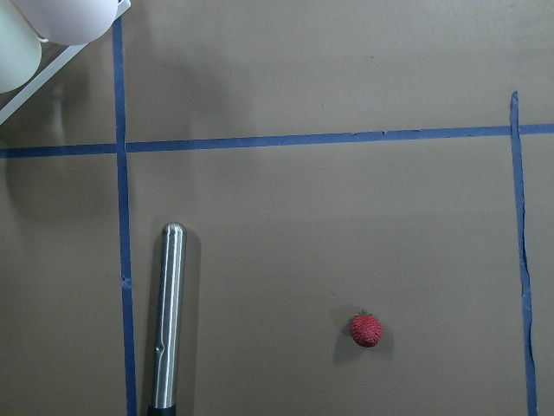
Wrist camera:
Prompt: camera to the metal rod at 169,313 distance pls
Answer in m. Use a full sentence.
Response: The metal rod at 169,313 lies at roughly 0.380 meters from the camera.

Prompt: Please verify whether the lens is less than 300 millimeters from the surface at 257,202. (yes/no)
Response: No

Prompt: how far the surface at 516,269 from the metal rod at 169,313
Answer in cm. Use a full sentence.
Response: The Euclidean distance from the surface at 516,269 to the metal rod at 169,313 measures 34.5 centimeters.

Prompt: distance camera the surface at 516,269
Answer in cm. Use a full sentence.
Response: The surface at 516,269 appears at a camera distance of 40.3 centimeters.

